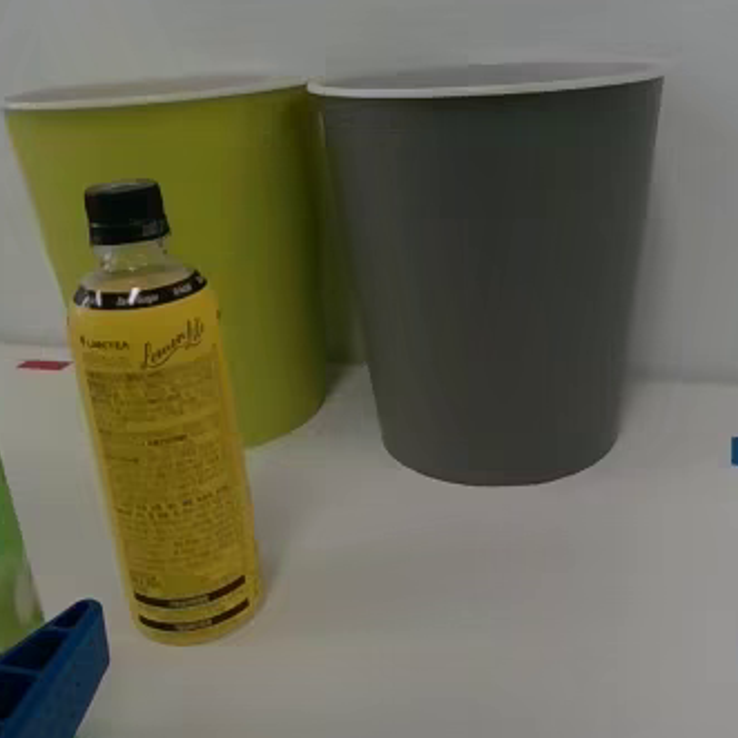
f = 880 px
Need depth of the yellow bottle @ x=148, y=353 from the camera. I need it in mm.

About 346 mm

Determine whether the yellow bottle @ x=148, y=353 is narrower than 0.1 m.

Yes

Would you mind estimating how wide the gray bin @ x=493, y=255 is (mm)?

About 158 mm

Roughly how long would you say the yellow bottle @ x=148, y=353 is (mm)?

About 205 mm

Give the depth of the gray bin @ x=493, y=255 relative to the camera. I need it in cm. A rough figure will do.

About 45 cm

